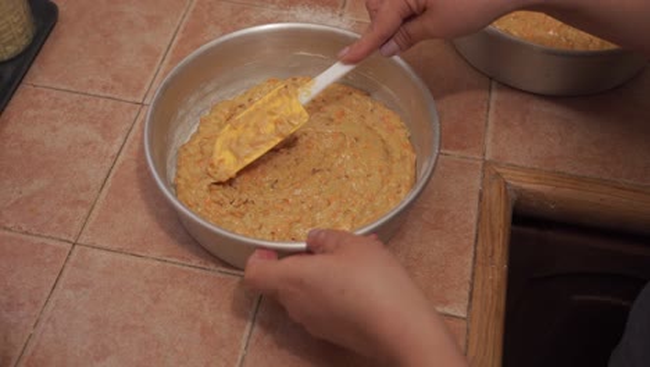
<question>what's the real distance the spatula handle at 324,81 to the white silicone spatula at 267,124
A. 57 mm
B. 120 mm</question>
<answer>A</answer>
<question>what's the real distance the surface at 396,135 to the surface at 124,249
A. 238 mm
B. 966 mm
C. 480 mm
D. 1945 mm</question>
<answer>A</answer>
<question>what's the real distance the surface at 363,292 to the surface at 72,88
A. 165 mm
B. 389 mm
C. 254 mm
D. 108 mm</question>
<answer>B</answer>
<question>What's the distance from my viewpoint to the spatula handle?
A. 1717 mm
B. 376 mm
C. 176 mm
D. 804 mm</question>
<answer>D</answer>
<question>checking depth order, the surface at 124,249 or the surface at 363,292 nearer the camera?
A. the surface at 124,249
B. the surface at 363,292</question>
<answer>B</answer>
